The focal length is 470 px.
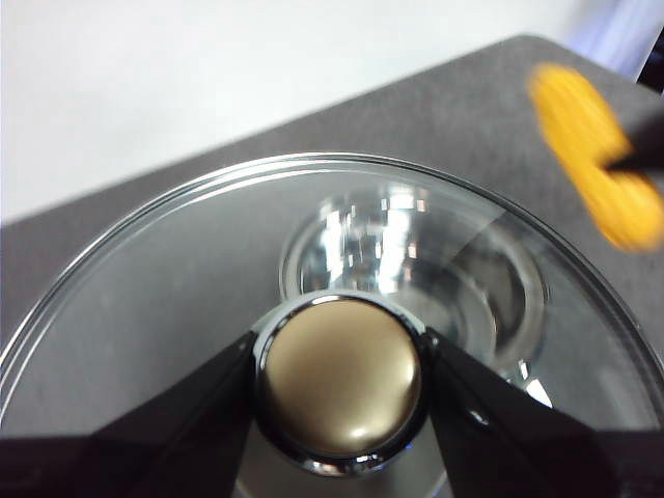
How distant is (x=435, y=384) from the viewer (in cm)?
11.8

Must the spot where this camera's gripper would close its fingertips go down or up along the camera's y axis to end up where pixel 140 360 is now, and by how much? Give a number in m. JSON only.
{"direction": "down", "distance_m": 0.022}

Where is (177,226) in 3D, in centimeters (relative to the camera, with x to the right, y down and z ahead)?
(-7.0, -1.0, 20.5)

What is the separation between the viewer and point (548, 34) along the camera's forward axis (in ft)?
3.470

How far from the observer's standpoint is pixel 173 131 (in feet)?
2.290

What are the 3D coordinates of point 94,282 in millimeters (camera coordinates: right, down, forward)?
(-99, 13, 191)

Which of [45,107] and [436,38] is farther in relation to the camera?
[436,38]

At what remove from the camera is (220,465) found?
104 millimetres

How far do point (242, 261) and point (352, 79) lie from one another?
68.7 centimetres

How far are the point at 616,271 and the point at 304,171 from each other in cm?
53.5

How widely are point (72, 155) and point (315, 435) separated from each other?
659mm

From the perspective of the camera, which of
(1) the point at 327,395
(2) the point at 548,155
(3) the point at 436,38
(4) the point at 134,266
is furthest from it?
(3) the point at 436,38

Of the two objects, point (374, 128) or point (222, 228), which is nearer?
point (222, 228)

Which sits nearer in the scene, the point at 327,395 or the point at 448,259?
the point at 327,395

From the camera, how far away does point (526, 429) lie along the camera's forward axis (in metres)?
0.081

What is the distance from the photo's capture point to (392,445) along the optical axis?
0.341 ft

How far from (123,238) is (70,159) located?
1.746 feet

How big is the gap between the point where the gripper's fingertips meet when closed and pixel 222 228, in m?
0.101

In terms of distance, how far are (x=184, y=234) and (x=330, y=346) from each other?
4.68 inches

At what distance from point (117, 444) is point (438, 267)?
162mm

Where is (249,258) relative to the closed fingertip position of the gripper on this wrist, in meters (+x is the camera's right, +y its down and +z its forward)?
(-0.041, -0.023, 0.081)

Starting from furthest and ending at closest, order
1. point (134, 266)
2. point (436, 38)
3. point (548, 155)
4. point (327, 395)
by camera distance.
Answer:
point (436, 38) > point (548, 155) > point (134, 266) > point (327, 395)

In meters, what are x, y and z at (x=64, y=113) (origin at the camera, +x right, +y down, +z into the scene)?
(-0.345, -0.171, 0.594)

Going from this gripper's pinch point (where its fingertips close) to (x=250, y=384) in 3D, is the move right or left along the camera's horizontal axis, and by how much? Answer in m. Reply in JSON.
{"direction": "left", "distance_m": 0.022}

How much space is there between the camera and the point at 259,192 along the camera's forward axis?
0.702 ft

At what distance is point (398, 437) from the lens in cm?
10.5

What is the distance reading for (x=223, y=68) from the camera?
2.224 ft
